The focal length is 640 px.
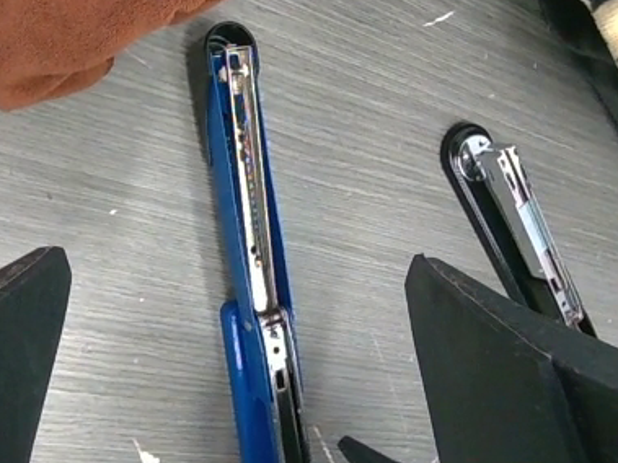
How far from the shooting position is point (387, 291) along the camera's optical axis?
1.259 feet

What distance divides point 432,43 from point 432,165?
0.072 metres

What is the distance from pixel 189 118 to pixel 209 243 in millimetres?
64

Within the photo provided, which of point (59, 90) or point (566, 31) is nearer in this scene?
point (59, 90)

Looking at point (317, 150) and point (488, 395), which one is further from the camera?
point (317, 150)

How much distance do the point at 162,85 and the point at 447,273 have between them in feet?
0.690

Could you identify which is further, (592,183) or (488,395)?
(592,183)

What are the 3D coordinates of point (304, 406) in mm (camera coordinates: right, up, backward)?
(-4, -97, -364)

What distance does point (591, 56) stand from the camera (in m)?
0.403

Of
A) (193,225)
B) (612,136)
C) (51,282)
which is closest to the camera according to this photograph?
(51,282)

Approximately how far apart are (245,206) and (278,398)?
0.098m

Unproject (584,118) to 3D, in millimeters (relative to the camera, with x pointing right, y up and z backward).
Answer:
(188, 78, -451)

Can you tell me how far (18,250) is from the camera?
0.275 meters

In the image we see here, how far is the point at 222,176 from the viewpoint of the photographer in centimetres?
30.4

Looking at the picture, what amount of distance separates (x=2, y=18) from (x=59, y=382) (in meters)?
0.167

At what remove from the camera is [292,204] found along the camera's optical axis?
34.4cm

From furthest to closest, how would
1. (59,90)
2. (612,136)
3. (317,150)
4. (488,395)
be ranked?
(612,136), (317,150), (59,90), (488,395)

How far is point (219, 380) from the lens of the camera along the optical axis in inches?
13.22

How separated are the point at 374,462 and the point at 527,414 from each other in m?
0.257

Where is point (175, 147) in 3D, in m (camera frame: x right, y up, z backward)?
(-0.065, 0.041, -0.306)

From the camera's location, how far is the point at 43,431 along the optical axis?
0.292 metres

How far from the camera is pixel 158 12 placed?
20.9 centimetres

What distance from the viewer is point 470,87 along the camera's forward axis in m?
0.396
